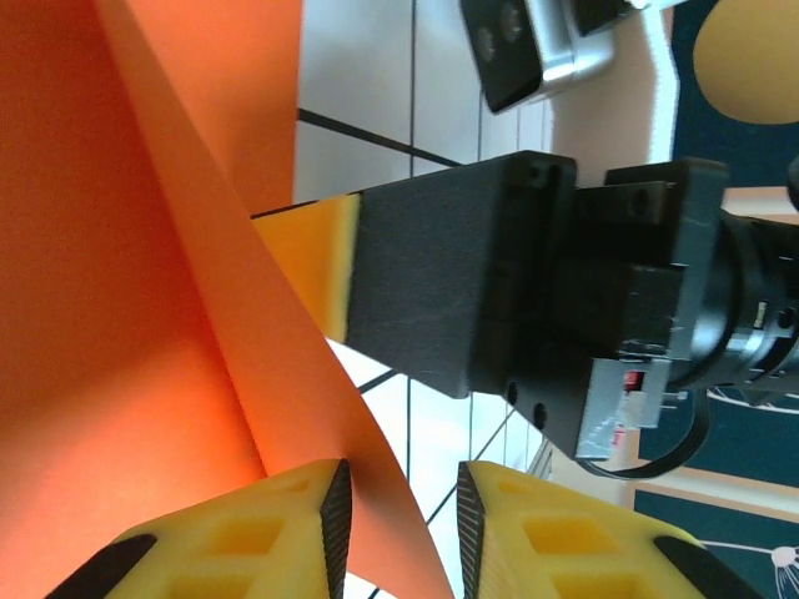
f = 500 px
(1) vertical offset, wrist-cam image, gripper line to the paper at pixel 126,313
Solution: To bring the jaws onto the paper at pixel 126,313 vertically in the wrist view, the gripper should travel 2.3 cm up.
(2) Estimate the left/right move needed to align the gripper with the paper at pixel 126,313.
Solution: The TCP must translate sideways to align with the paper at pixel 126,313, by 6.0 cm left.
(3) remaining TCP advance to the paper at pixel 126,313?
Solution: Depth-wise, along the approach, the paper at pixel 126,313 lies in front of the fingers by 2.5 cm.
